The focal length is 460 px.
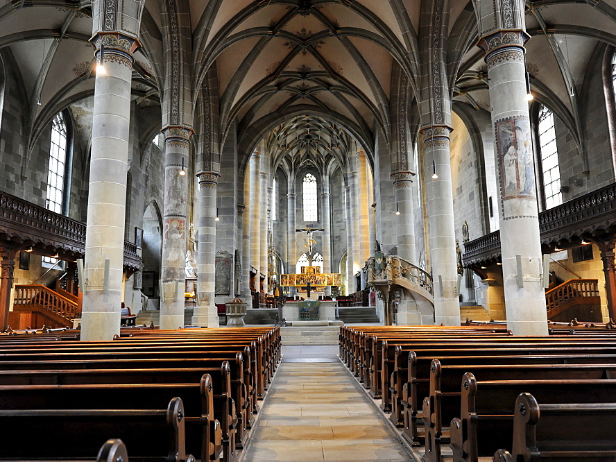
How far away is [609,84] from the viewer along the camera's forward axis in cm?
1721

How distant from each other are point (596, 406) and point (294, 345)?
13522mm

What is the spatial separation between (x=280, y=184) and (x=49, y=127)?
26.2m

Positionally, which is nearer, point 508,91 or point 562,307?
point 508,91

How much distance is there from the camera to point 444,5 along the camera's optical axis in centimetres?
1481

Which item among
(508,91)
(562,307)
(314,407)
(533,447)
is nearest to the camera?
(533,447)

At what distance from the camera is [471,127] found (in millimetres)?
23641

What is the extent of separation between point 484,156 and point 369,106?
6.44m

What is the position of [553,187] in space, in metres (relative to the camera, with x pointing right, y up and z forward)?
(10.75, 1.90, 20.13)

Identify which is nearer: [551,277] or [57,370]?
[57,370]

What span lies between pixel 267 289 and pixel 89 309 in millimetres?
27797

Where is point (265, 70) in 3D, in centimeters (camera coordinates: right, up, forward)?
(-209, 786, 2240)

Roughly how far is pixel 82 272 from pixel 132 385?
252 inches

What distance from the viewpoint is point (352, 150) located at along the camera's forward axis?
3481cm

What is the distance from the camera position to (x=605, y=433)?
2865mm

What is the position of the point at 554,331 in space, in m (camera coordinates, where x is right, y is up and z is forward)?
(5.40, -2.20, 10.09)

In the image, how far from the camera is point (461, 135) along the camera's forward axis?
25.9m

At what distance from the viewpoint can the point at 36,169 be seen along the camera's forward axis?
1955 cm

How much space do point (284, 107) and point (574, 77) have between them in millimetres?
14830

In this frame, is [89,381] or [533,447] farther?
[89,381]

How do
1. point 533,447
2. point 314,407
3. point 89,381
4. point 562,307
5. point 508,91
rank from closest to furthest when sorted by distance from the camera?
point 533,447 → point 89,381 → point 314,407 → point 508,91 → point 562,307

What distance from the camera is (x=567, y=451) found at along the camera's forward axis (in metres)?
2.60

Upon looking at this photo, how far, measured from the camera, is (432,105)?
15.1 metres
